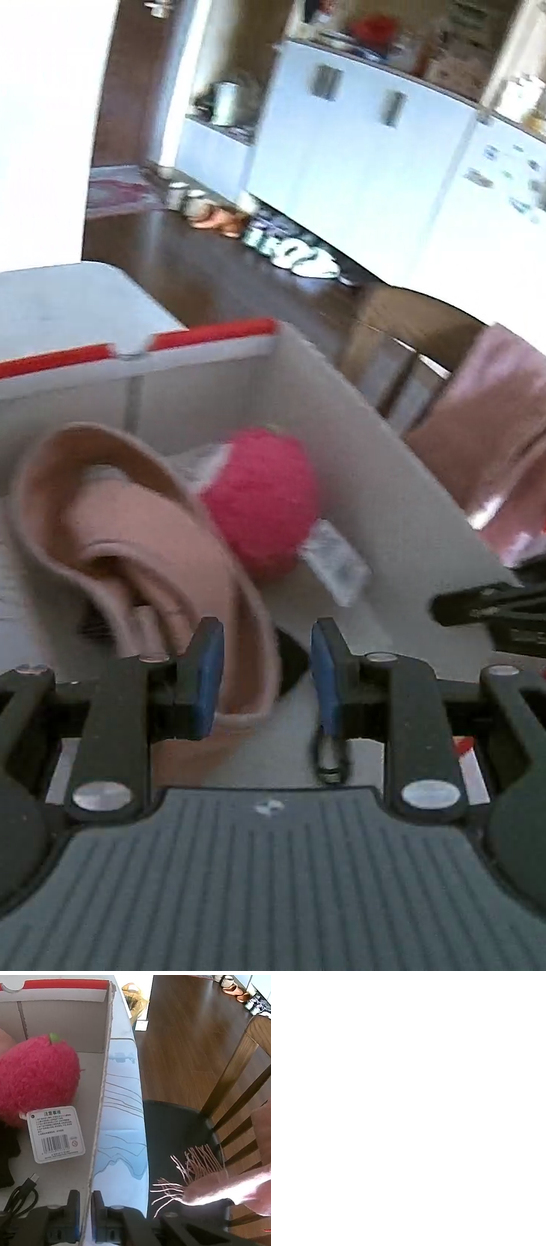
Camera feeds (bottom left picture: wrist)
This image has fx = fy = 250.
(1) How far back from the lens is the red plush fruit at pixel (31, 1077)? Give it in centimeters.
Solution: Its depth is about 18.3cm.
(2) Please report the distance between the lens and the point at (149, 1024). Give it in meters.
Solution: Maybe 1.621m.
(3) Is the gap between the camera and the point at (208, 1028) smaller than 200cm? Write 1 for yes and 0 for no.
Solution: 1
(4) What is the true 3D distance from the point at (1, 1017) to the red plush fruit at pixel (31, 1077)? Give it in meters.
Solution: My estimate is 0.140m.
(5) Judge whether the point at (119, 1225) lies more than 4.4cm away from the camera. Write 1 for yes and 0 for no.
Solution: 1
